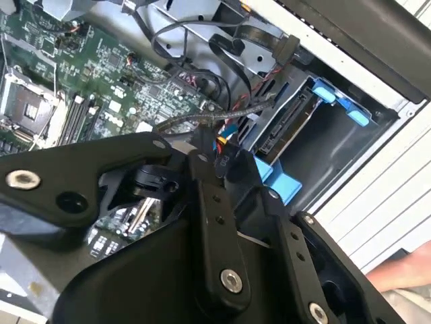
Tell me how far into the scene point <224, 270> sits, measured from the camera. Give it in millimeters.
Its depth is about 67 mm.

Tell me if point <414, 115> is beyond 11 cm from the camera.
yes

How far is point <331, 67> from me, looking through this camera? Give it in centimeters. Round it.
Around 19 cm.

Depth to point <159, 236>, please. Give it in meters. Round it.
Approximately 0.08 m.

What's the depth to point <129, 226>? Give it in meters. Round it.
That's 0.43 m.

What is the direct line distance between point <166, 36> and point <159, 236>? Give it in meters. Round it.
Close to 0.30 m.

